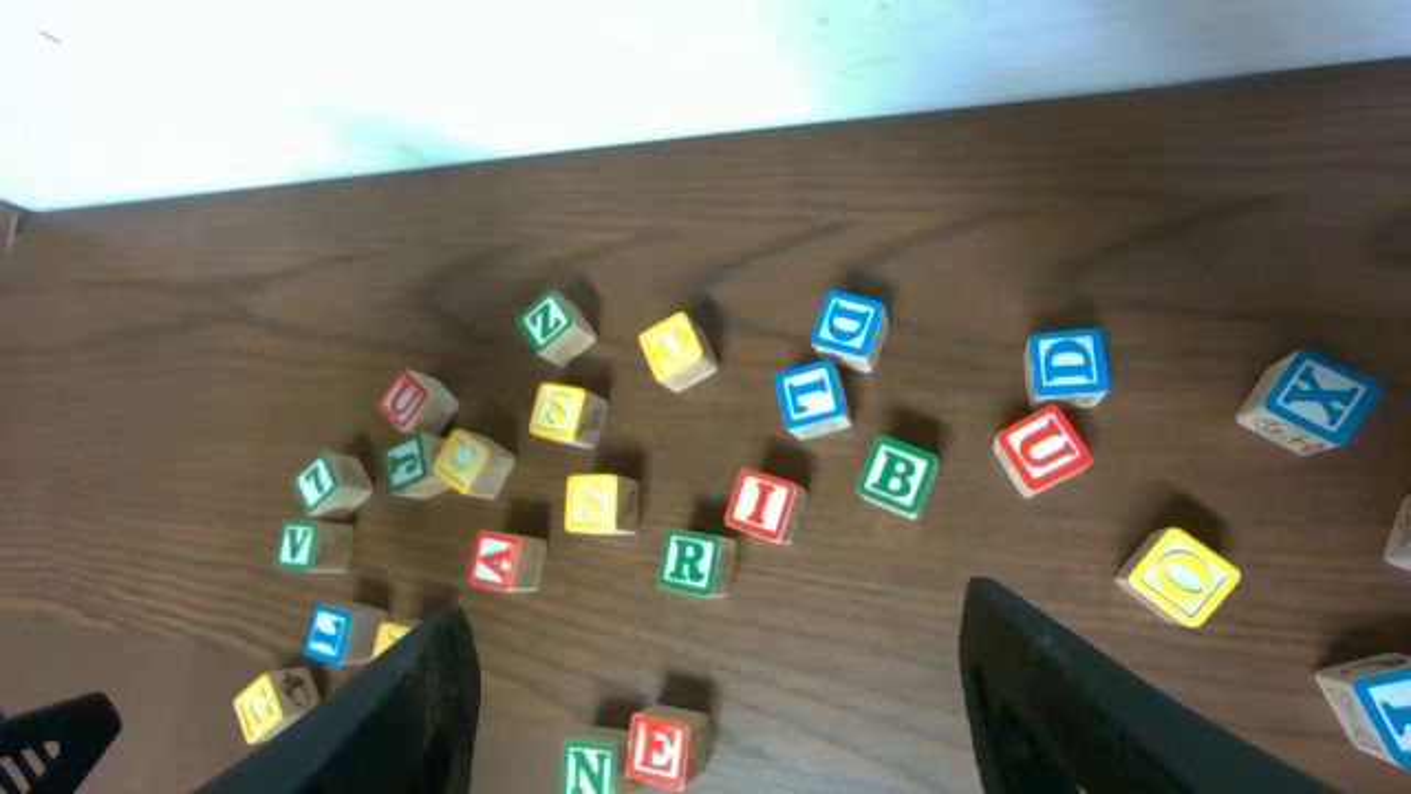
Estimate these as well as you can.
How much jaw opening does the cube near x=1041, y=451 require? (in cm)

Best guess: 3.4 cm.

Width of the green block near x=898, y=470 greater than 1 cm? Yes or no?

yes

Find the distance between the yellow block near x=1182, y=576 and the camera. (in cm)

I'd estimate 28.7 cm.

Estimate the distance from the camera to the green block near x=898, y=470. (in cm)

About 33.4 cm from the camera.

